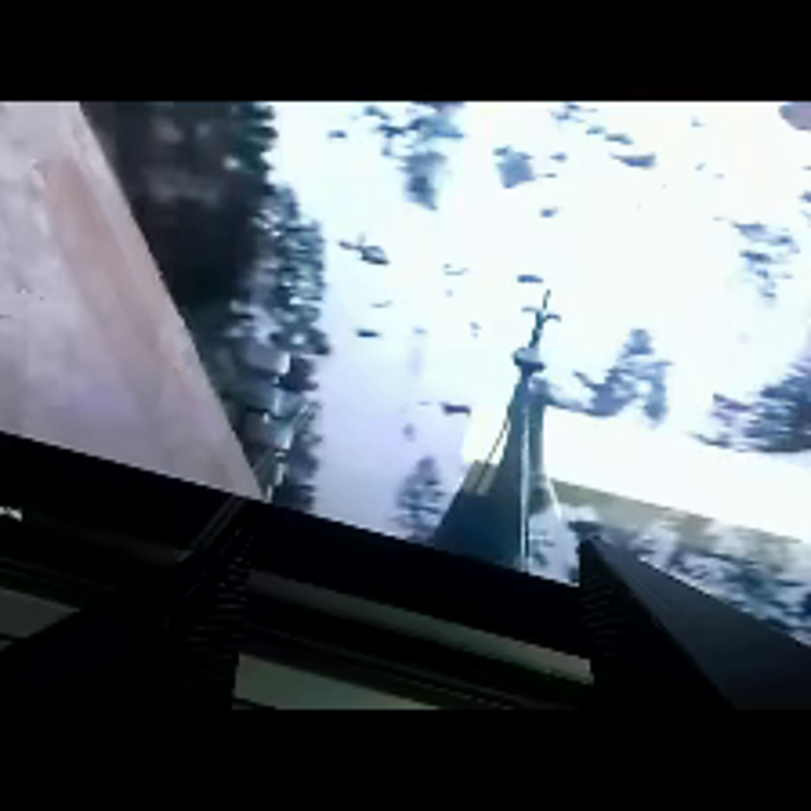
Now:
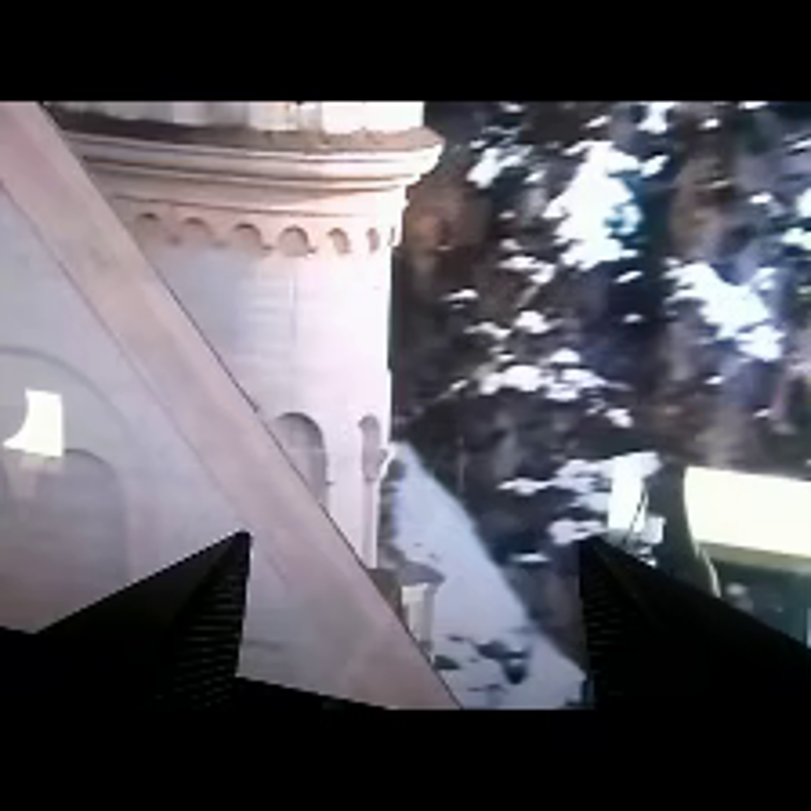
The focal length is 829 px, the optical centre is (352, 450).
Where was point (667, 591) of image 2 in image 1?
on the gripper
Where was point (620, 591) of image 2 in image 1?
on the gripper
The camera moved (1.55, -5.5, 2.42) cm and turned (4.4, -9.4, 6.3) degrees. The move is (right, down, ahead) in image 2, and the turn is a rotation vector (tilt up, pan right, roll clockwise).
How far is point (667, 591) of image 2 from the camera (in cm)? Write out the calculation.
Match in image 1: it moves with the camera, so can't triangulate
Depth by eye ~ 14.6 cm
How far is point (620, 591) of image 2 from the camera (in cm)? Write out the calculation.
Match in image 1: it moves with the camera, so can't triangulate
Depth by eye ~ 14.8 cm
